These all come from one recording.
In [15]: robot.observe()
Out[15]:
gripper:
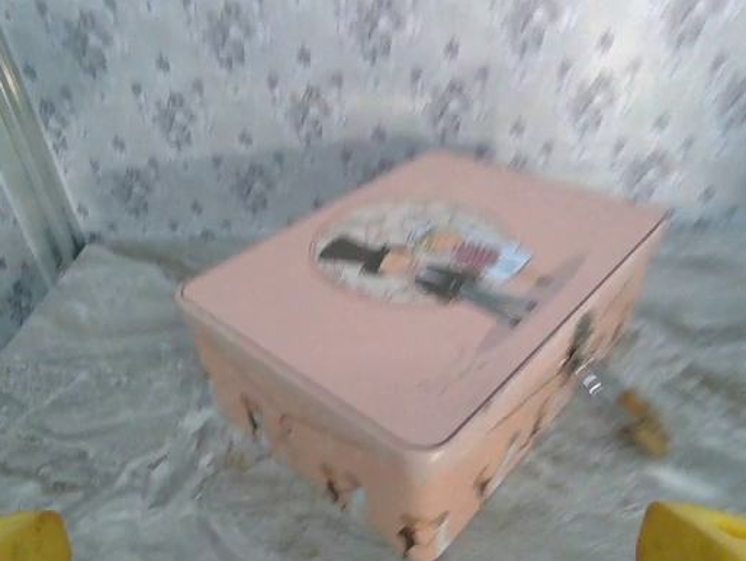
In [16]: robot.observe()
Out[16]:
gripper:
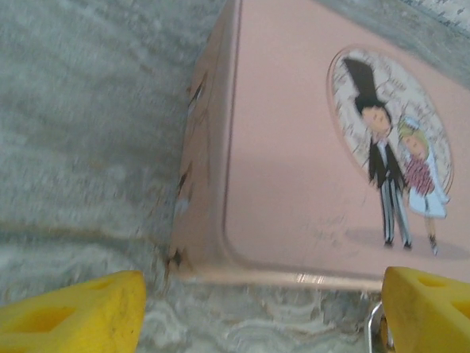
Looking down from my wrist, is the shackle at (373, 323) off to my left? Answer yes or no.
No.
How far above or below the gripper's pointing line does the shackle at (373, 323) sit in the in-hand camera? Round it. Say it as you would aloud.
Down by fifteen centimetres.
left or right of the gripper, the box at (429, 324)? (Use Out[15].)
Right.
